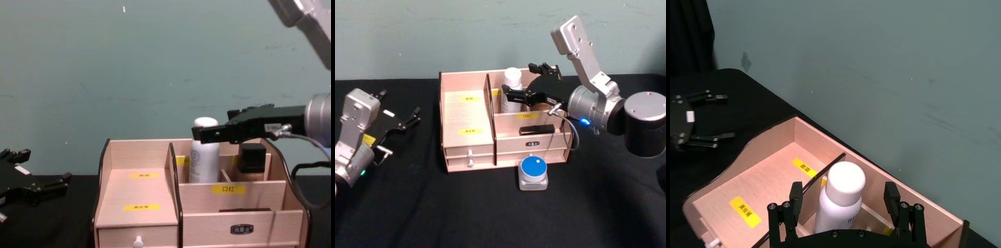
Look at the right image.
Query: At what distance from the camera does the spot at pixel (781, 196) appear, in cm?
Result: 27.8
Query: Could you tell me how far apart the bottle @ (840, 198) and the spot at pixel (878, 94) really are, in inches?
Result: 11.0
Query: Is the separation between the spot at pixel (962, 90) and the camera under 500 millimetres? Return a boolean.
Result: true
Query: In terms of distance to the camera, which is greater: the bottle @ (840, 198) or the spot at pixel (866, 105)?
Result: spot at pixel (866, 105)
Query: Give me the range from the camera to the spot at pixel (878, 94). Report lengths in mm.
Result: 413
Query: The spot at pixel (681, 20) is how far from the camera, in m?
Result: 0.719
